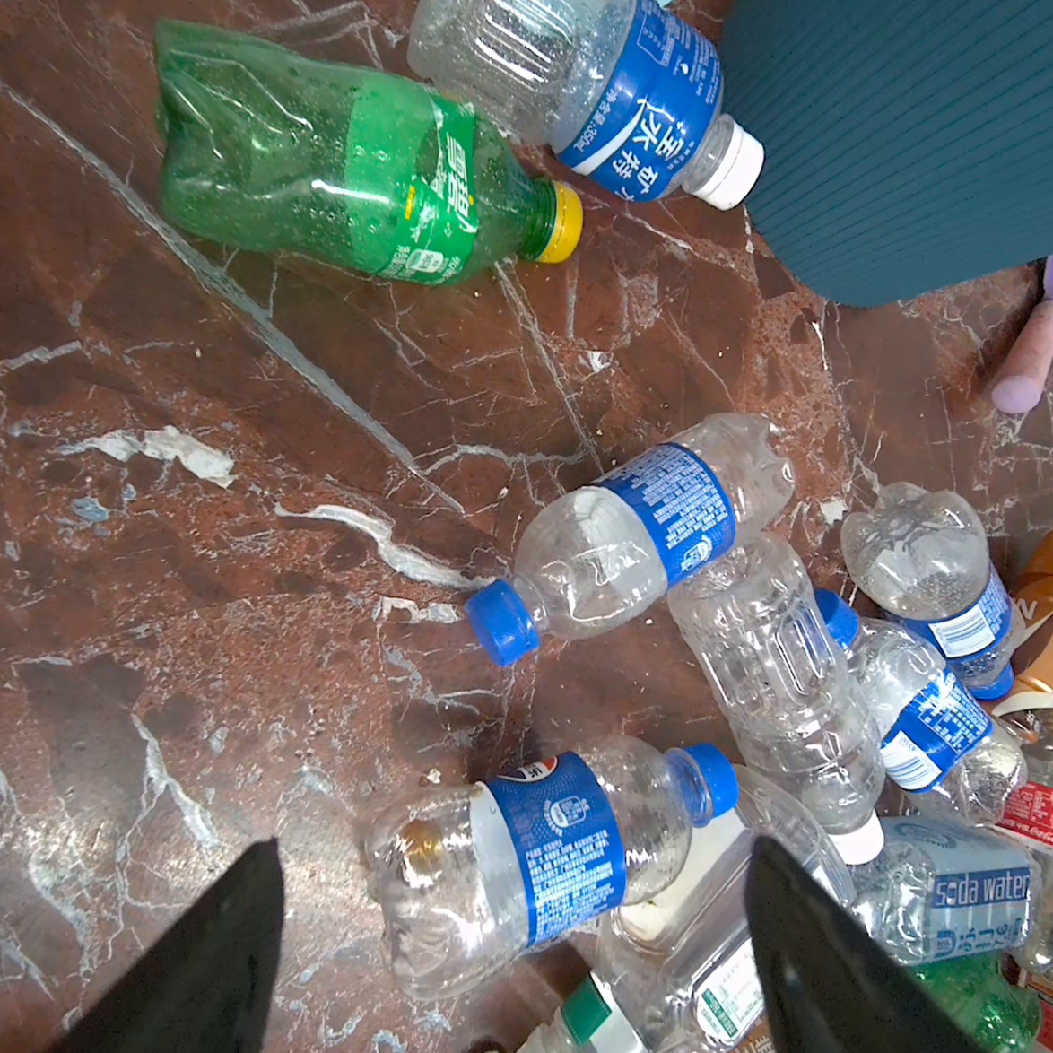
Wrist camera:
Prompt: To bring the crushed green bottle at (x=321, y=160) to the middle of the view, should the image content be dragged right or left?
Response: Right

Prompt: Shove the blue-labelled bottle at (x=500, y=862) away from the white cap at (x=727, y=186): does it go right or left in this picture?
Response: Left

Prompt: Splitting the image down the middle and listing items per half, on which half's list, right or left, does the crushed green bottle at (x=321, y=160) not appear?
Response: Right

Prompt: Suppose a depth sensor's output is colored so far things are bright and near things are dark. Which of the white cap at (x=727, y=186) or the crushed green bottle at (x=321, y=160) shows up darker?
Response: The crushed green bottle

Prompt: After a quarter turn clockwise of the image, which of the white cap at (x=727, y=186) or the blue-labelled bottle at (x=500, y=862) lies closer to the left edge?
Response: The blue-labelled bottle

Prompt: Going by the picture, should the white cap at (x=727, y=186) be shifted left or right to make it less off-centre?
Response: Left

